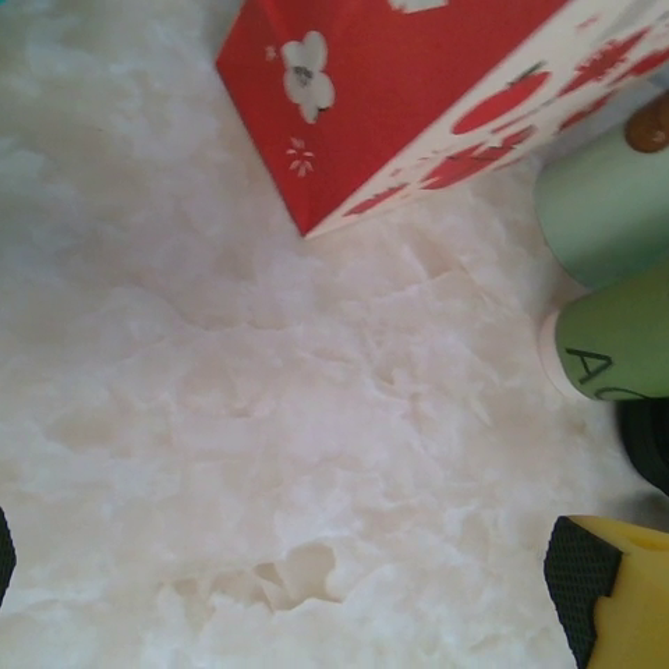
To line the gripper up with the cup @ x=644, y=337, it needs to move 0.189 metres to the right.
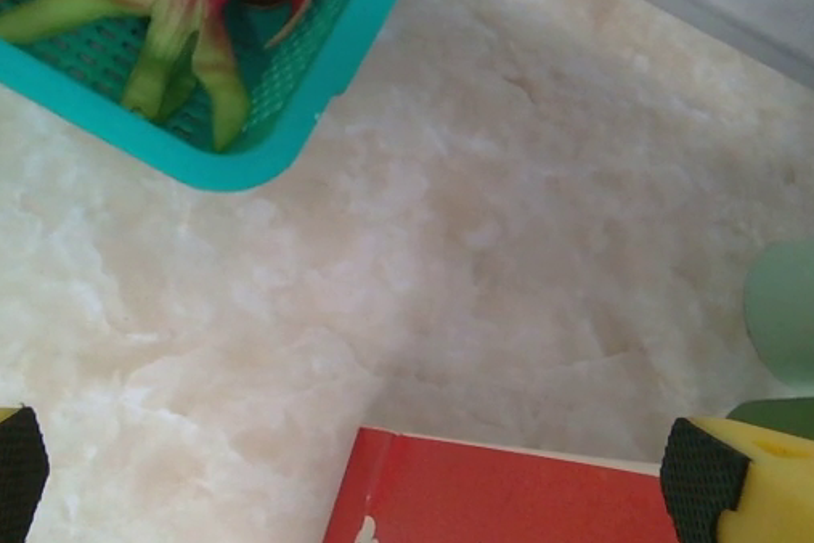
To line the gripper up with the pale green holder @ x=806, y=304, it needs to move 0.277 metres to the right.
